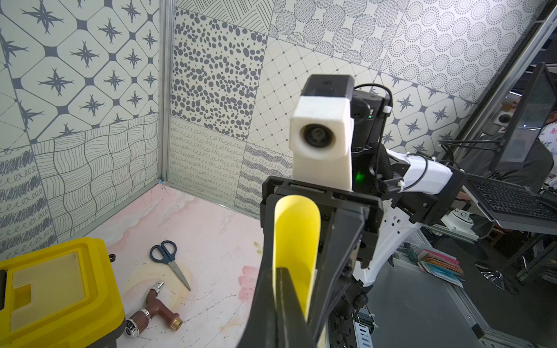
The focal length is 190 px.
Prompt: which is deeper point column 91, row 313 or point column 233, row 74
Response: point column 233, row 74

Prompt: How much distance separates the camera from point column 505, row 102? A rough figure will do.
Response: 56 centimeters

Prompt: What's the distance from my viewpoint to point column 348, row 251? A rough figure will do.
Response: 12 centimeters

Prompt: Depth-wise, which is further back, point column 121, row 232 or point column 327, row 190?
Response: point column 121, row 232

